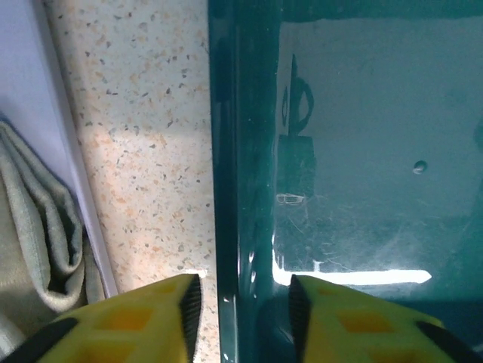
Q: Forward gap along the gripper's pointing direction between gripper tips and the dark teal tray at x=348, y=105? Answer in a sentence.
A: For the fingertips to be even with the dark teal tray at x=348, y=105, the arm must advance 0.057m.
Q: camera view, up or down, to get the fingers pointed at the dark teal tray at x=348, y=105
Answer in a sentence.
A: In the camera picture, the jaws need to travel toward the dark teal tray at x=348, y=105 by going up.
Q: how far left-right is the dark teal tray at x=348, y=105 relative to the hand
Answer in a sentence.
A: Lining my fingers up with the dark teal tray at x=348, y=105 takes a sideways move of 0.042m right.
